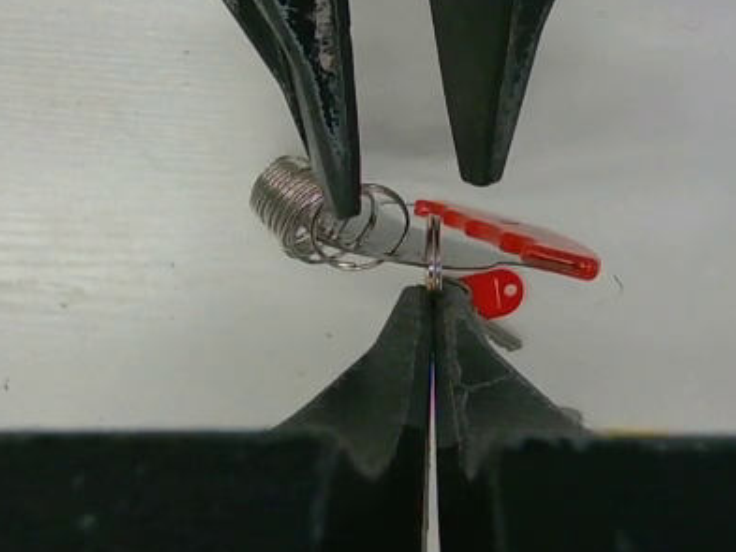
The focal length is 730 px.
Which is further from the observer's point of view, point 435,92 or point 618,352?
point 618,352

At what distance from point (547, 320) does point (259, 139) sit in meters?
0.153

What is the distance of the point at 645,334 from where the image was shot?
0.344 m

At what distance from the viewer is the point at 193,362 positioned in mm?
320

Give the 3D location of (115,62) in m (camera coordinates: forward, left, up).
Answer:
(0.288, 0.097, 0.083)

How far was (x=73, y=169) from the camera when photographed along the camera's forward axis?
0.295m

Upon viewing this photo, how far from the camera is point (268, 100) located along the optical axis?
29.7cm

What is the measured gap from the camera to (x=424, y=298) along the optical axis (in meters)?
0.135

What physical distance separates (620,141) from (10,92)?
253mm

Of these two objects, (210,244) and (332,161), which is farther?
(210,244)

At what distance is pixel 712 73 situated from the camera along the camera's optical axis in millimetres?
317

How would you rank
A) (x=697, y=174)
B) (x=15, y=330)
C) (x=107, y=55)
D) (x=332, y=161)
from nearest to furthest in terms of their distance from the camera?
(x=332, y=161), (x=107, y=55), (x=15, y=330), (x=697, y=174)

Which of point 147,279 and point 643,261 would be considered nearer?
point 147,279

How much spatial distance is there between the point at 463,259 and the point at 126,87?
155 millimetres

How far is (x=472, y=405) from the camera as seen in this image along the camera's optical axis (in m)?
0.086

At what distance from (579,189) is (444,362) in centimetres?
24.1

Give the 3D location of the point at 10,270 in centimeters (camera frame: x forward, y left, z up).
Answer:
(30.2, 14.0, 0.3)

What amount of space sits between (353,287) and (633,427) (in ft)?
0.519

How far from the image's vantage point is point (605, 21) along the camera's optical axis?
1.003ft

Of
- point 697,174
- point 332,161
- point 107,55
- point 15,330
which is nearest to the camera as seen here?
point 332,161

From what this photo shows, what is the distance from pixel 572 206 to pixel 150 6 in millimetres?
195

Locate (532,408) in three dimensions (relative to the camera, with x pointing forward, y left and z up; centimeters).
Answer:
(8.5, -1.9, -1.5)

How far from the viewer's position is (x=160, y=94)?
292 millimetres
